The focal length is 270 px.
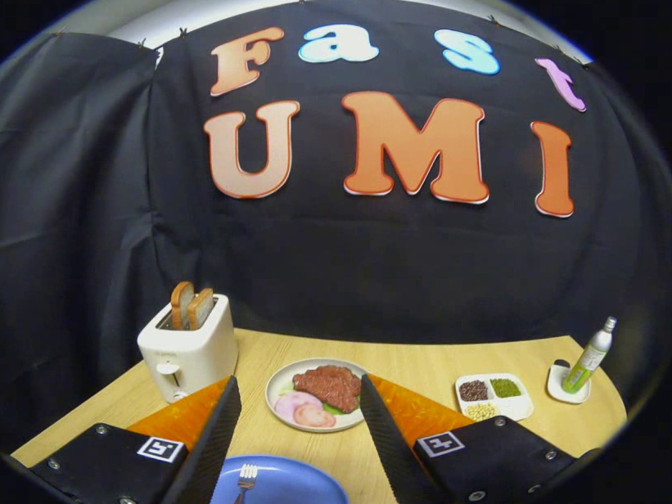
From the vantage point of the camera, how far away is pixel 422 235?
2.064 ft

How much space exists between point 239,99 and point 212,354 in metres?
0.749

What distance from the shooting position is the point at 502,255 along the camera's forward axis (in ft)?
1.957

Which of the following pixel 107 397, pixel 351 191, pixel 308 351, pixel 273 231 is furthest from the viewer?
pixel 273 231

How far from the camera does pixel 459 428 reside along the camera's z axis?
0.228 ft

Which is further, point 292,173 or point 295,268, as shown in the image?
point 295,268

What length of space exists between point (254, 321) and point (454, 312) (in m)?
0.603

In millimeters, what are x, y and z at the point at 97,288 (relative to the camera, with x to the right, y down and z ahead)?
(-736, 117, 586)

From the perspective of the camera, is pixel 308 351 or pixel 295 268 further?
pixel 295 268

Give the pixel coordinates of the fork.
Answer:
(237, 501)

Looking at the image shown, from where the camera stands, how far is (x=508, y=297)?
2.014 ft

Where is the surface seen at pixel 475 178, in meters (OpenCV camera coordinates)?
(0.342, -0.206, 0.569)

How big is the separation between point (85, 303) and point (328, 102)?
38.02 inches

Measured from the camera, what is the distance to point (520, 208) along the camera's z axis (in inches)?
22.05

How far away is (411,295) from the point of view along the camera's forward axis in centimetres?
67.0

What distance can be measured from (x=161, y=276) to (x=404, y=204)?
0.833 m

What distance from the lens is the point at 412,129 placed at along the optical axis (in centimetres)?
56.7

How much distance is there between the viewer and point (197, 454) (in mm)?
56
